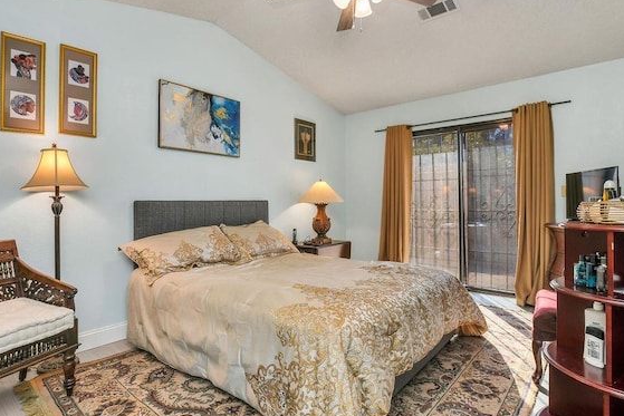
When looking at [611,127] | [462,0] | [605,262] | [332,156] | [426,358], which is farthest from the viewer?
[332,156]

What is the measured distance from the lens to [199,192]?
361cm

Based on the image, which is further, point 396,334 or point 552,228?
point 552,228

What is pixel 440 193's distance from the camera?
4.86 metres

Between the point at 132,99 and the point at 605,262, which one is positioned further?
the point at 132,99

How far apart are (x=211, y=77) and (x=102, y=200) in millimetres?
1734

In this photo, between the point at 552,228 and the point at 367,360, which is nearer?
the point at 367,360

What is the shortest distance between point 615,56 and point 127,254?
16.6 ft

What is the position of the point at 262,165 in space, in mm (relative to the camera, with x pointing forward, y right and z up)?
(4327, -622, 536)

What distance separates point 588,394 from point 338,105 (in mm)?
4495

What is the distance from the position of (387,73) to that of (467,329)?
3.00 meters

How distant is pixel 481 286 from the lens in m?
4.62

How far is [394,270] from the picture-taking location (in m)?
2.75

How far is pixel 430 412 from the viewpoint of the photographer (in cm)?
206

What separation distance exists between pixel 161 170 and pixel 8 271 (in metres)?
1.40

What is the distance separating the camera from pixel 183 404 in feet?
6.82

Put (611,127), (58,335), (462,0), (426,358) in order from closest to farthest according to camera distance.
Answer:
(58,335) → (426,358) → (462,0) → (611,127)

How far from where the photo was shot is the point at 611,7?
116 inches

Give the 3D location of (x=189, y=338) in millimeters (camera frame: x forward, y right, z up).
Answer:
(2305, -817, -863)

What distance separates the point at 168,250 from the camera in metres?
2.78

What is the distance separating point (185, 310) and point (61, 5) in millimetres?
2605

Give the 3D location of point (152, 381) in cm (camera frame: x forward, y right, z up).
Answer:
(233, -107, -116)

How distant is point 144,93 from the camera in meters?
3.16
